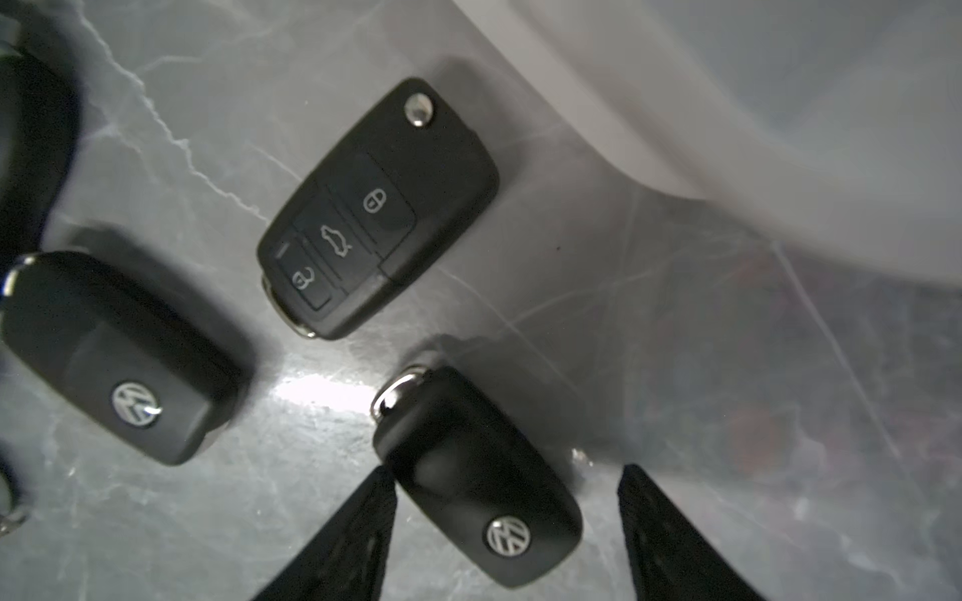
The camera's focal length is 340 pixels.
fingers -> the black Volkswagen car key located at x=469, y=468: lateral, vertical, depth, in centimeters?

left 0.7 cm, then up 0.9 cm, then back 0.2 cm

